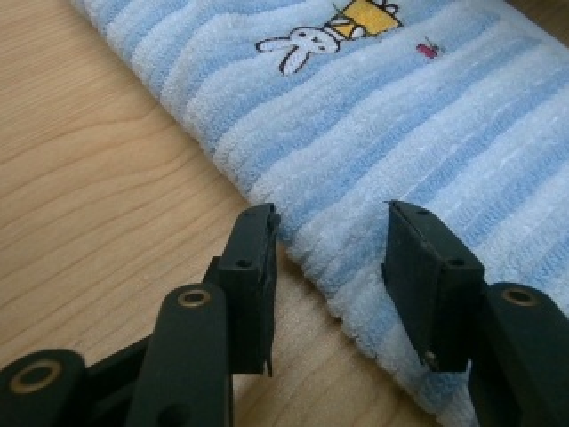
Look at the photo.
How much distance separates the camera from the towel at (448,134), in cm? 11.3
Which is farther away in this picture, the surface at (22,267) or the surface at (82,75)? surface at (82,75)
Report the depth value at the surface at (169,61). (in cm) 13.1
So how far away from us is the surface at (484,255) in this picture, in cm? 9.4
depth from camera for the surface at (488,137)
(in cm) 11.3
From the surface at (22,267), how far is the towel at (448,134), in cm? 13.3
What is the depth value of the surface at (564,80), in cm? 12.9
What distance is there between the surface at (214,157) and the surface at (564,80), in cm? 12.1
